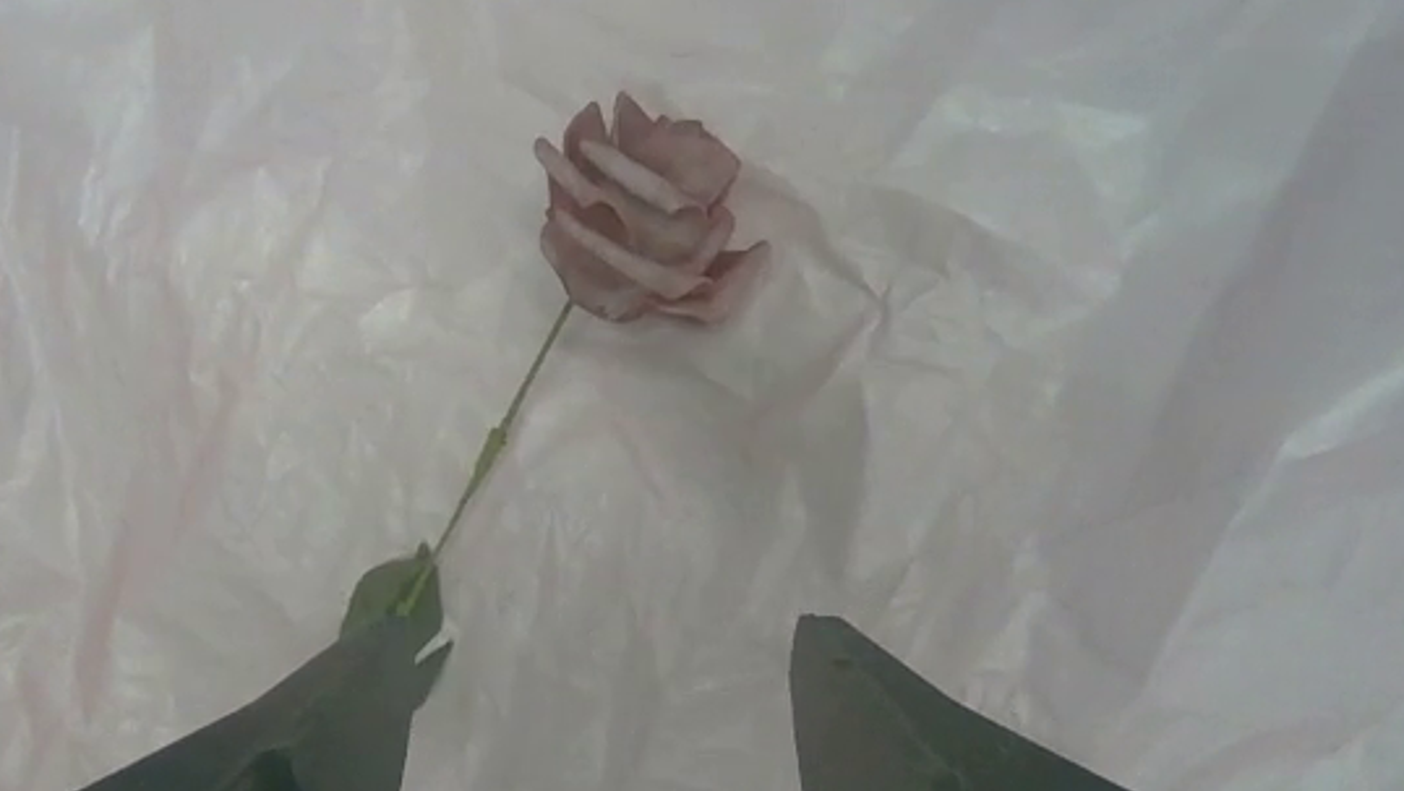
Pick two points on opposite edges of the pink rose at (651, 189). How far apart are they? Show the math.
Real size: about 3.9 cm
Opposite edges: (647, 117), (658, 312)
Apparent size = sqrt((658 - 647)^2 + (312 - 117)^2) = 195 px
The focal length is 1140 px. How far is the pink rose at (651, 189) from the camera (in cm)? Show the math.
Depth = focal length * real size / apparent size = 1140 * 3.9 / 195 = 22.8 cm
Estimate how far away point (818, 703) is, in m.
0.13
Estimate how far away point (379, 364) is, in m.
0.27
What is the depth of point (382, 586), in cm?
27.9
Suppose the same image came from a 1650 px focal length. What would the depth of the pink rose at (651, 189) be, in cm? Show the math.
Depth = focal length * real size / apparent size = 1650 * 3.9 / 195 = 33.0 cm
